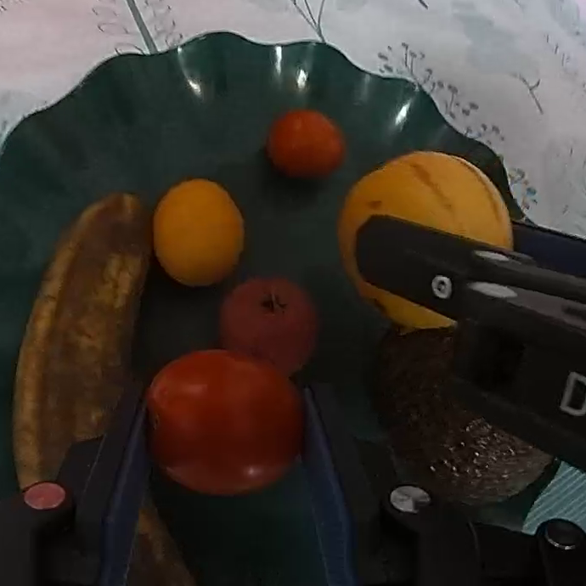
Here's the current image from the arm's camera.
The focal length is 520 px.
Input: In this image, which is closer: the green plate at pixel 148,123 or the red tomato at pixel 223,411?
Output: the red tomato
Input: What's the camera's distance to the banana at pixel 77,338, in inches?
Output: 5.6 in
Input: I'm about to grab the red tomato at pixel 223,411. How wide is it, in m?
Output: 0.033 m
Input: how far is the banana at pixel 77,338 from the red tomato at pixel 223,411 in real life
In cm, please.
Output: 5.7 cm
